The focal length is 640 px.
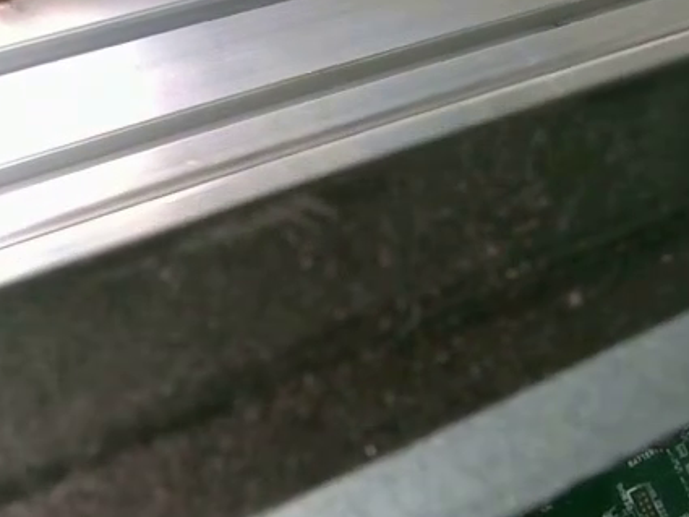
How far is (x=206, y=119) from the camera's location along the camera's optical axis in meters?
0.217

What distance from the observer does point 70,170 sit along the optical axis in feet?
0.664

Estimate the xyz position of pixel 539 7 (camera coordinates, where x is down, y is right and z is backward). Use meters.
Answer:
(-0.097, 0.075, -0.261)

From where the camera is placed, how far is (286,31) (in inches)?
9.17

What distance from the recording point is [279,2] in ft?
0.773

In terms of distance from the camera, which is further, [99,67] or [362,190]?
[99,67]

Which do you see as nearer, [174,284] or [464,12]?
[174,284]

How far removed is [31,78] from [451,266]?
0.215 m

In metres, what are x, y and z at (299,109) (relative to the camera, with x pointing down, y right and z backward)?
(-0.051, -0.016, -0.225)

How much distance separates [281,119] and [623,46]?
0.468 ft

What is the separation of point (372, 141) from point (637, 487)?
13.9cm

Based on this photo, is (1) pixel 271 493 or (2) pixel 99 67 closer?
(1) pixel 271 493

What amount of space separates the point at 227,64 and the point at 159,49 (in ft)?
0.077

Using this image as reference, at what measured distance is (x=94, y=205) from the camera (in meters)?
0.201

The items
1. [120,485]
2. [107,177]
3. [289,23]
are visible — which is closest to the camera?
[120,485]

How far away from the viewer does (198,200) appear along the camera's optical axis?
0.209 m

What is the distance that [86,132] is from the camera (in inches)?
8.16

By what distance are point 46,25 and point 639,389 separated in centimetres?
23.0

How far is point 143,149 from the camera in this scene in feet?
0.687

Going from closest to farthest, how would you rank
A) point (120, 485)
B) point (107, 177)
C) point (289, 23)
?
point (120, 485) < point (107, 177) < point (289, 23)

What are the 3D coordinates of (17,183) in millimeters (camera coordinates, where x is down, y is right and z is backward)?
(-23, -103, -198)

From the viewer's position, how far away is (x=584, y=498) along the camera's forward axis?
0.608ft

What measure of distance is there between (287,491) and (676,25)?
301 mm
